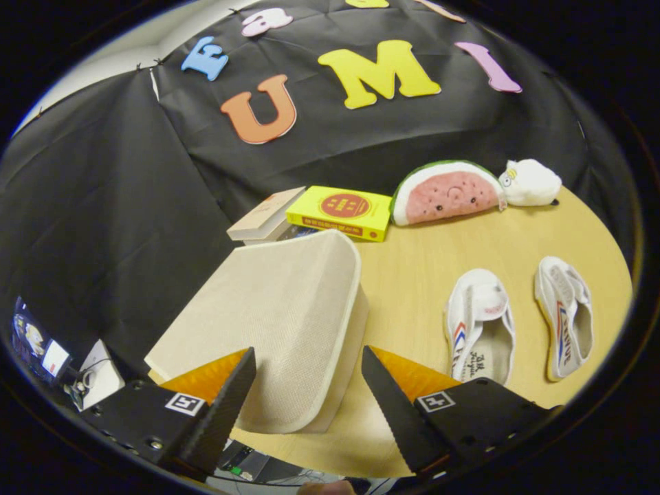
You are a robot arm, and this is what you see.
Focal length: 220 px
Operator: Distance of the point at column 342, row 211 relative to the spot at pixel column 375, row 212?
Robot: 8.5 centimetres
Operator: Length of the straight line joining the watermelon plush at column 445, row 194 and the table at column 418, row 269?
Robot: 21.9 centimetres
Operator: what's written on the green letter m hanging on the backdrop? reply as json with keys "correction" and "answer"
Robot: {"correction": "the letter m is yellow, not green", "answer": "nothing seems to be written on it"}
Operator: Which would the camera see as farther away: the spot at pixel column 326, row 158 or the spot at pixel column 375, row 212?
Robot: the spot at pixel column 326, row 158
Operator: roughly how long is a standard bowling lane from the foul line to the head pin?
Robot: it's about 18 metres, or 60 feet.
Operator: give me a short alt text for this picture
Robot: robot gripper over a table with shoes, a fabric box and plush toys
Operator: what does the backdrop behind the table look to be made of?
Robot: black fabric
